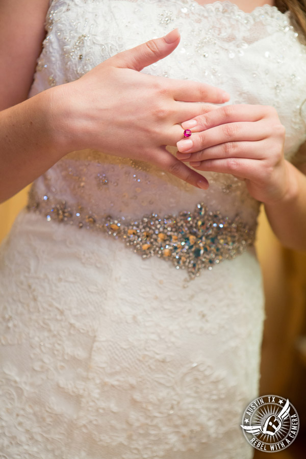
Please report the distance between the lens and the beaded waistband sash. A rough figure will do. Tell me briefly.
It's roughly 76 cm from the lens.
